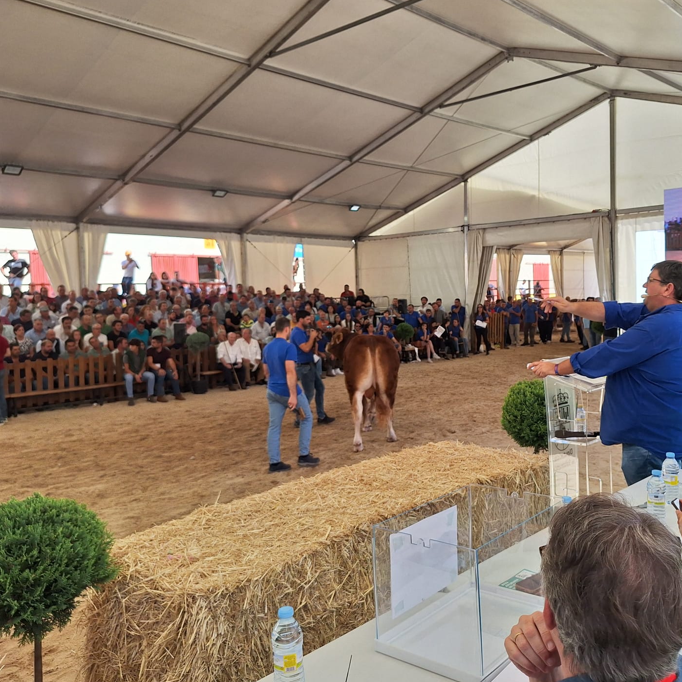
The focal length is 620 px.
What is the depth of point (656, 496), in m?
2.69
